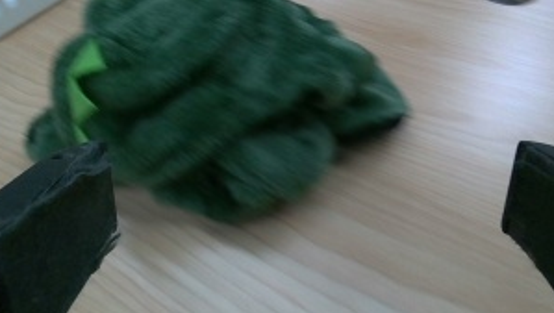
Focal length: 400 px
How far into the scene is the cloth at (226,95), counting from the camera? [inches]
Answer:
6.6 in.
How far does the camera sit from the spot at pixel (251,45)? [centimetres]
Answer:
17.3 cm.
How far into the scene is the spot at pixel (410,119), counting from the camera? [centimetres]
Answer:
23.3 cm.
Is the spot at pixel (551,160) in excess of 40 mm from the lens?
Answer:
Yes.
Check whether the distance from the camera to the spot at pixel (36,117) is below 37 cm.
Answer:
Yes.
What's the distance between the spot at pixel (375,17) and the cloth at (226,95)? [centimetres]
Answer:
18.0 cm.
